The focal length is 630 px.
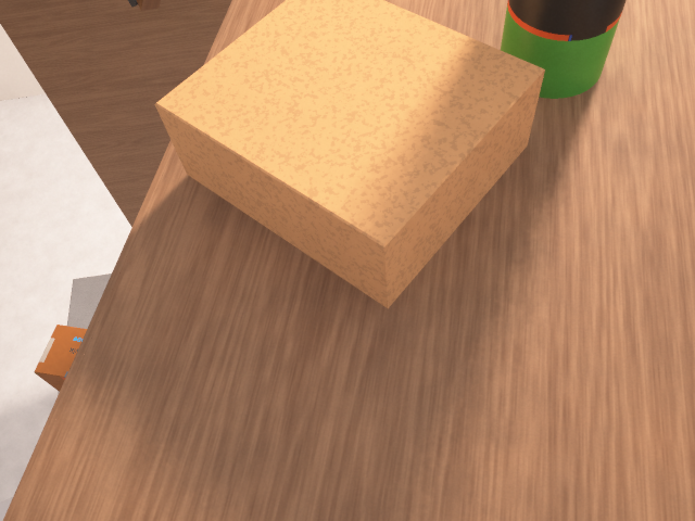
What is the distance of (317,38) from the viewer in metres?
0.321

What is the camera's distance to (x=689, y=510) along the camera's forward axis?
9.43 inches

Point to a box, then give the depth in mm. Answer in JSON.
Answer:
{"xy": [354, 132], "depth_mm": 284}

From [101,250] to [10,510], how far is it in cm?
194.3

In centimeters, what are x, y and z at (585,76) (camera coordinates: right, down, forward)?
(13.2, -10.2, 34.8)

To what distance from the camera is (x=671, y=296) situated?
0.287 metres

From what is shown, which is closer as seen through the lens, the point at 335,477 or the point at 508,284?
the point at 335,477

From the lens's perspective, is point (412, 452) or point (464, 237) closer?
point (412, 452)

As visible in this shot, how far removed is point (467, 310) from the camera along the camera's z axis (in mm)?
292

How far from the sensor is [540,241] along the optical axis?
0.309m

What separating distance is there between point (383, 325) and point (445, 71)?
12.5cm

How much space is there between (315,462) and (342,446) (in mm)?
13

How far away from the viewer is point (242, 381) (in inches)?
11.12

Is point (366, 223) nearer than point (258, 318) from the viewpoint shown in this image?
Yes

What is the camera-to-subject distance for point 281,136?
28.6 cm

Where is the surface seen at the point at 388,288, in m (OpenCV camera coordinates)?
(0.018, 0.012, 0.280)

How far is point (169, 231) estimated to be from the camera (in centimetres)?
33.1

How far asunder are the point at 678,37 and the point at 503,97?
0.546ft
